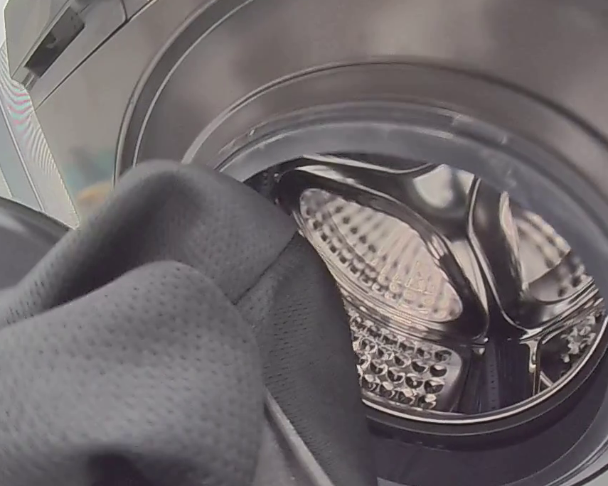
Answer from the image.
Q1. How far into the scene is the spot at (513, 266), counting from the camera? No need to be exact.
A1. About 47 centimeters from the camera.

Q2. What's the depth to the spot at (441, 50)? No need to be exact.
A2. Approximately 13 centimeters.

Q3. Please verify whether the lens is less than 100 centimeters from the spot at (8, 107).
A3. No

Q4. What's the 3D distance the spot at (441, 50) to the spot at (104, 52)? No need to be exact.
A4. Close to 21 centimeters.

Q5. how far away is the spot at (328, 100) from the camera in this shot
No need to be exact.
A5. 17 centimeters from the camera.

